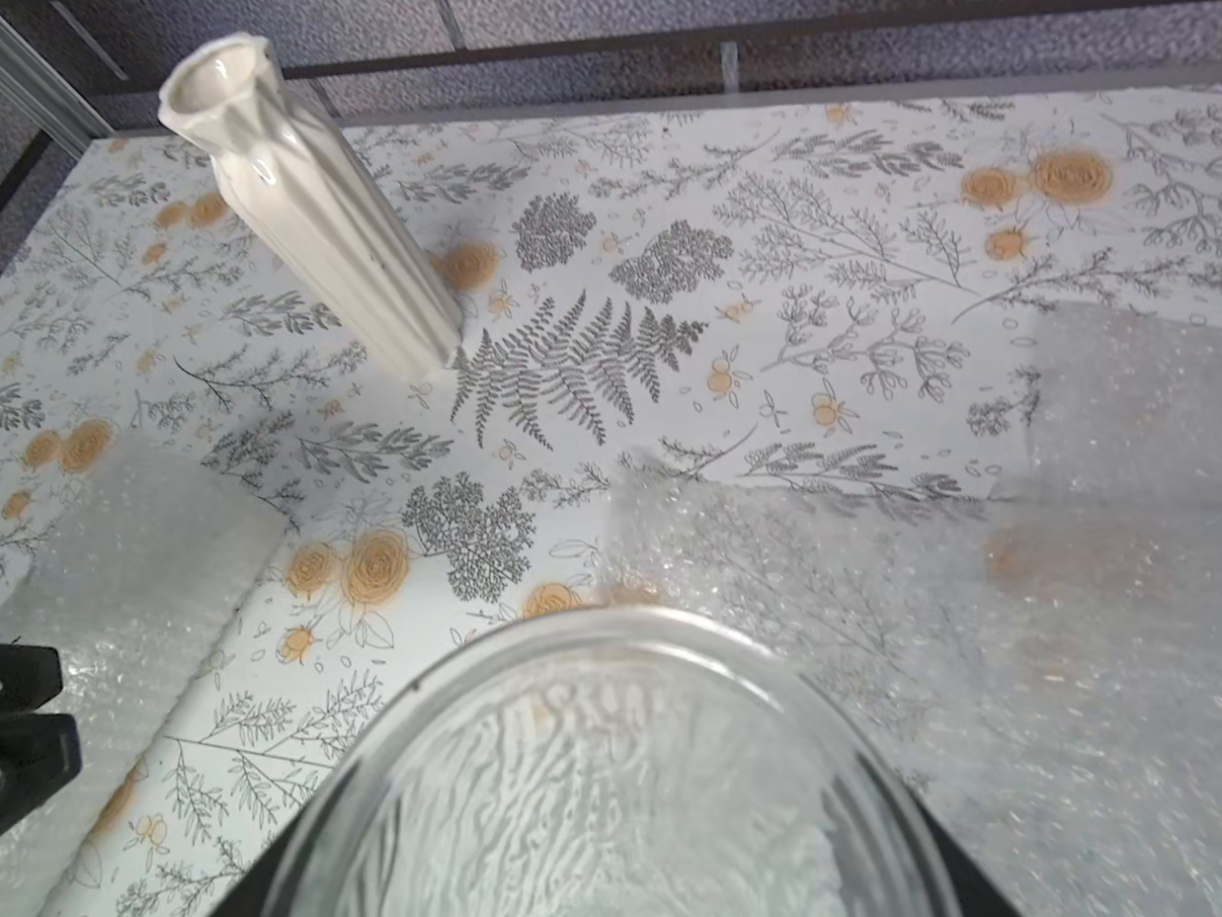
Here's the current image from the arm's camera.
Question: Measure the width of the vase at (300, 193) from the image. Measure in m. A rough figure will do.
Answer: 0.06 metres.

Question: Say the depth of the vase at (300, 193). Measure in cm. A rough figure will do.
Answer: 30 centimetres.

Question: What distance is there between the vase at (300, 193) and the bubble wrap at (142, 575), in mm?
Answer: 186 millimetres.

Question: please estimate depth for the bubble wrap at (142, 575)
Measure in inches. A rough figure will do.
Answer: 12 inches.

